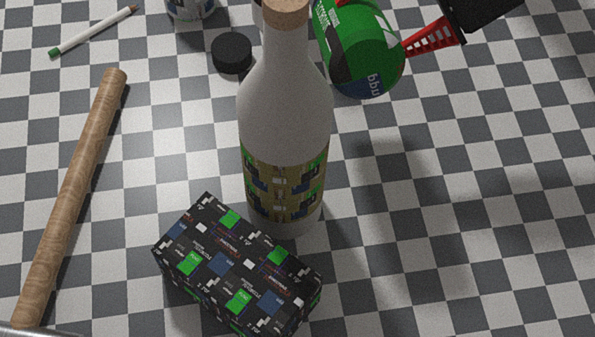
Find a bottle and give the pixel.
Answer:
[284, 126]

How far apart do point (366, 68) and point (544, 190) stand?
0.909 feet

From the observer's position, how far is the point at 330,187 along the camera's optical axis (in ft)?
2.21

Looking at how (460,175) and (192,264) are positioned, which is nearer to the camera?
(192,264)

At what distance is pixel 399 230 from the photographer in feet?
2.14

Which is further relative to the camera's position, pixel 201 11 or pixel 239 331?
pixel 201 11

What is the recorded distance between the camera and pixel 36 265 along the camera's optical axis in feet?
1.97

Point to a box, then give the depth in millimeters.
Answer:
[237,272], 556 millimeters

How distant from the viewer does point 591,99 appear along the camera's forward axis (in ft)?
2.41

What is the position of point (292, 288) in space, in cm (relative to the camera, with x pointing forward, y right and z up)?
(55.0, -0.4, -10.1)

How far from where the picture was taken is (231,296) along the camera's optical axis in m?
0.55

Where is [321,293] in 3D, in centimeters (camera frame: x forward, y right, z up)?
(61.9, 2.3, -11.9)

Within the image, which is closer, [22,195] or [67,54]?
[22,195]

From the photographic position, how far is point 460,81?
74.3 cm

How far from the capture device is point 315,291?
0.56 metres

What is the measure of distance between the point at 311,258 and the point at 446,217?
0.14 meters

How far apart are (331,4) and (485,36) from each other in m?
0.29

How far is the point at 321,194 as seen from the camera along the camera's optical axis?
1.980 ft

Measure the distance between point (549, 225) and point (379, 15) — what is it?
28.8cm
